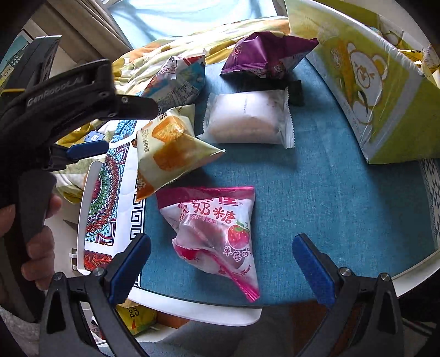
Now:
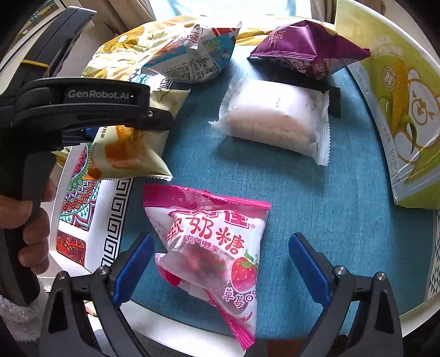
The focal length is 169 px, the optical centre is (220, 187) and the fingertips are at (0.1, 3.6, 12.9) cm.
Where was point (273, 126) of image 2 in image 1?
[245, 127]
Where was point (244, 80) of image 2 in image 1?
[217, 97]
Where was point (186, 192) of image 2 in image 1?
[188, 190]
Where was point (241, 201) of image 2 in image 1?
[230, 188]
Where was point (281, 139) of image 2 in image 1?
[253, 136]
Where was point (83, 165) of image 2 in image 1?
[99, 191]
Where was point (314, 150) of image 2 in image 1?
[280, 137]
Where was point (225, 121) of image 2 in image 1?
[209, 133]
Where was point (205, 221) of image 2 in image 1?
[203, 204]
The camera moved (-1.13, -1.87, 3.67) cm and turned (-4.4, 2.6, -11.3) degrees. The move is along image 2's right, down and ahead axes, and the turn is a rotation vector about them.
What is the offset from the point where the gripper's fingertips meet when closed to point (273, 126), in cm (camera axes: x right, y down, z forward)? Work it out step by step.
In image 1: (245, 127)
Lens distortion: too large to triangulate
Depth by eye: about 11.8 cm
Right of the camera: about 4.0 cm
Down from the camera: about -4.6 cm
From the fingertips = (right, down, depth) - fingertips = (4.0, -4.6, 11.8) - (0.1, 3.6, 12.9) = (3.9, -8.2, -1.1) cm
Between the fingers? no
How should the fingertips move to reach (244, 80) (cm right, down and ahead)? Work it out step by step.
In image 1: (217, 97)
Lens distortion: noticeable, but triangulation still works here
Without the rotation = (217, 97) rotated by (4.4, -2.6, 11.3) degrees = (229, 80)
Shift in x = 229 - 244 = -15 px
Pixels from centre = 229 - 220 = 9 px
Depth = (focal length * move right - pixels from centre * move ahead) / shift = (169 * (-1.13) - 9 * 3.67) / (-15) = (-190.97 - 33.03) / (-15) = -224 / (-15) = 14.9 cm
Right of the camera: about 2.5 cm
Down from the camera: about -11.1 cm
From the fingertips = (right, down, depth) - fingertips = (2.5, -11.1, 14.9) - (0.1, 3.6, 12.9) = (2.4, -14.7, 2.0) cm
Between the fingers? no
